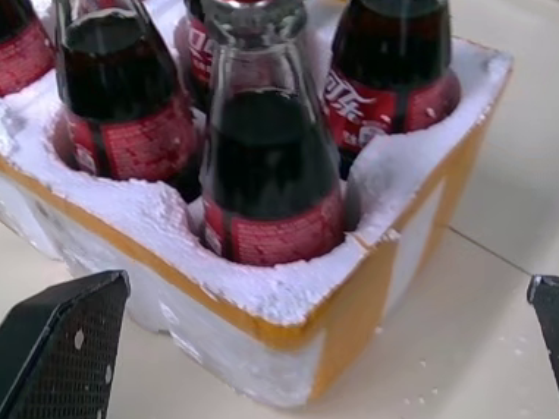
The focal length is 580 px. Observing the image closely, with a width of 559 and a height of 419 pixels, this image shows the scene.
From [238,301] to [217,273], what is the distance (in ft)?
0.049

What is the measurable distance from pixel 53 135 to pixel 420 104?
151 mm

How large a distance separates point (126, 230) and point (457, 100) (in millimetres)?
142

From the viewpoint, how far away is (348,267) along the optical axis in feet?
0.624

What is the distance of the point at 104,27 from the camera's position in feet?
0.676

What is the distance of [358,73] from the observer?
22.6cm

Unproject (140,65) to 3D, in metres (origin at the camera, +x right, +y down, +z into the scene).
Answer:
(-0.052, -0.053, 0.216)

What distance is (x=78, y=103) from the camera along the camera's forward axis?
8.59 inches

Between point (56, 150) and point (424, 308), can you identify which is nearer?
point (56, 150)

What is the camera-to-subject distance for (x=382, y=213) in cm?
20.4

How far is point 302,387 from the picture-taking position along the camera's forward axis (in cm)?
23.0

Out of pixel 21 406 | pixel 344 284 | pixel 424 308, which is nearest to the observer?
pixel 21 406

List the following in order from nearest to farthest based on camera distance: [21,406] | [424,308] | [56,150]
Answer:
1. [21,406]
2. [56,150]
3. [424,308]

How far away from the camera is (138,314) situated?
27.4cm

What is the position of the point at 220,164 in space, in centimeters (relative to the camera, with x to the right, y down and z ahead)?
(-1.9, -1.4, 18.4)

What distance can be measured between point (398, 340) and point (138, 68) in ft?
0.579

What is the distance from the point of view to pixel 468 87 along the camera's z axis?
245 mm

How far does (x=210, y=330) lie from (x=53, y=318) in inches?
6.05

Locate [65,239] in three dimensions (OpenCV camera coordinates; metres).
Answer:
(-0.098, 0.014, 0.260)

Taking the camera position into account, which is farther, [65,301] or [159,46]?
[159,46]

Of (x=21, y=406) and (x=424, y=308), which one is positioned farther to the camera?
(x=424, y=308)

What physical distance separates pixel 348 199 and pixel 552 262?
0.157 meters

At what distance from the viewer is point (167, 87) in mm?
230
